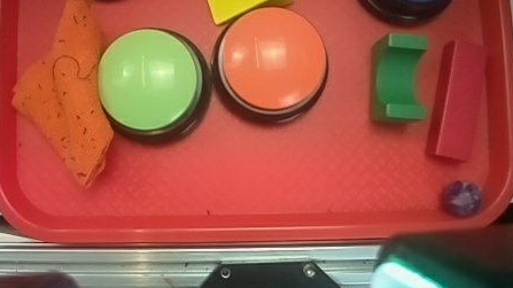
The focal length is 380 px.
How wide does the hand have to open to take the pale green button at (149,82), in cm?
7.2cm
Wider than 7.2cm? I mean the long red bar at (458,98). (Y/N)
N
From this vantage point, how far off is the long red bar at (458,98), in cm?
28.0cm
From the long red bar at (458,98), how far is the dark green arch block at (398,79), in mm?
48mm
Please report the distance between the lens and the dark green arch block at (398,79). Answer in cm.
28.2cm
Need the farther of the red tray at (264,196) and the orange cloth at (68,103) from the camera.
the red tray
